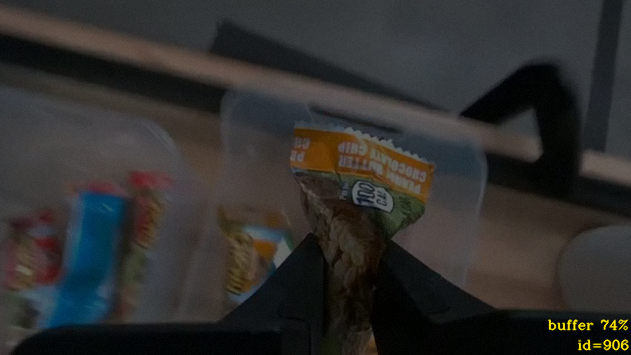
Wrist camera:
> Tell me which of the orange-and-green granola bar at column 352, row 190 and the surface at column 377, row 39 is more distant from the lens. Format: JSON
{"result": "surface at column 377, row 39"}
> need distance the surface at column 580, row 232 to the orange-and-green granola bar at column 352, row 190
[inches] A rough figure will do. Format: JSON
{"result_in": 10}
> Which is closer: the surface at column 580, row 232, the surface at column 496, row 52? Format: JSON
{"result": "surface at column 580, row 232"}
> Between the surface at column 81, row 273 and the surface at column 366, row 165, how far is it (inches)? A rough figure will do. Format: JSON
{"result_in": 8}
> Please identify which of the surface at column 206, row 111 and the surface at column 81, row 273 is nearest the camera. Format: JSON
{"result": "surface at column 81, row 273"}
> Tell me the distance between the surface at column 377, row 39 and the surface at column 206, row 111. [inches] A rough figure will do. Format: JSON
{"result_in": 40}
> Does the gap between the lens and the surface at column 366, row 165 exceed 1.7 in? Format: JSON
{"result": true}
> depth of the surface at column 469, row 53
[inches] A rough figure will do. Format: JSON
{"result_in": 45}
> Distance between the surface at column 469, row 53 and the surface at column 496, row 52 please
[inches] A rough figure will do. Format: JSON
{"result_in": 4}
